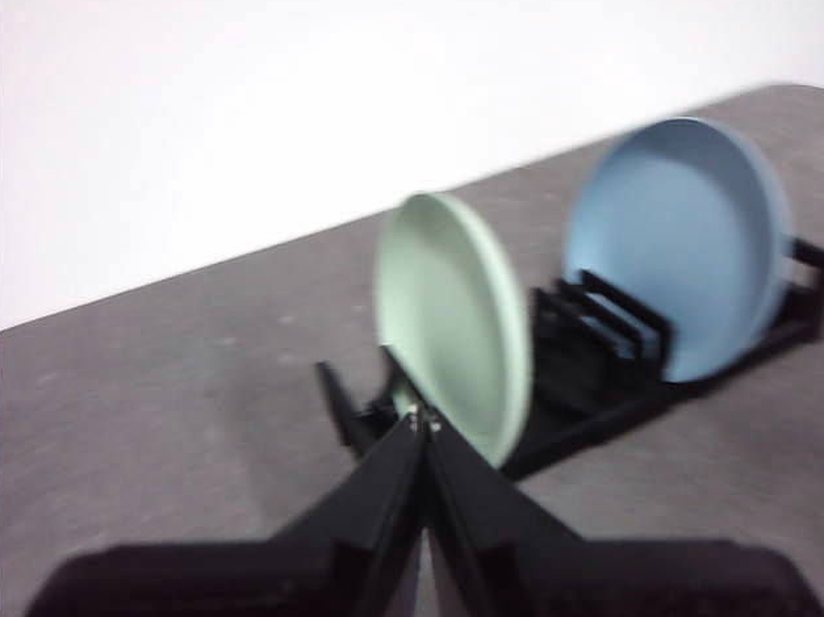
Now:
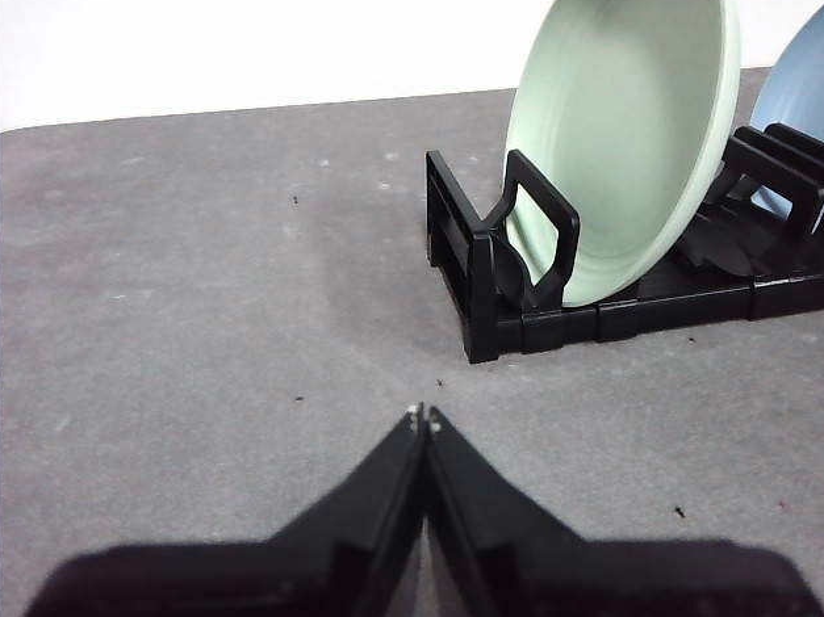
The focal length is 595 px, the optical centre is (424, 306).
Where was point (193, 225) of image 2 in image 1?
[122, 447]
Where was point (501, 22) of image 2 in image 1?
[359, 162]
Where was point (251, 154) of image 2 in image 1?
[159, 344]
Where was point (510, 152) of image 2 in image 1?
[381, 346]
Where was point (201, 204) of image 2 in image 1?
[124, 419]
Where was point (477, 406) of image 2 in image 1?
hidden
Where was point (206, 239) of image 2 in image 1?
[138, 462]
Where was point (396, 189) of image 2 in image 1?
[298, 360]
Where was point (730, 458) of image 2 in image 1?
hidden
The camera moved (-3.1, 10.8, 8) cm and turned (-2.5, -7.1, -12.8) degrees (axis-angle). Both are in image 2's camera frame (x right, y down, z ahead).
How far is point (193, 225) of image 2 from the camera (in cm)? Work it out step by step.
In image 1: (122, 447)
Lens distortion: small
Corrected for the turn = (122, 447) rotated by (2.5, 7.1, 12.8) degrees = (192, 355)
Parallax in y = 355 − 225 = 130 px
Pixels from centre = 355 − 306 = 49 px
Depth = (focal length × move down − pixels from centre × move ahead) ÷ parallax = (595 × 10.8 − 49 × 8) ÷ 130 = (6426 − 392) ÷ 130 = 6034 ÷ 130 = 46.4 cm
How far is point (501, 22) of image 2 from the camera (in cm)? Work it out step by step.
In image 1: (359, 162)
Lens distortion: small
Corrected for the turn = (359, 162) rotated by (2.5, 7.1, 12.8) degrees = (469, 132)
Parallax in y = 132 − 22 = 110 px
Pixels from centre = 132 − 306 = -174 px
Depth = (focal length × move down − pixels from centre × move ahead) ÷ parallax = (595 × 10.8 − (-174) × 8) ÷ 110 = (6426 − (-1392)) ÷ 110 = 7818 ÷ 110 = 71.1 cm
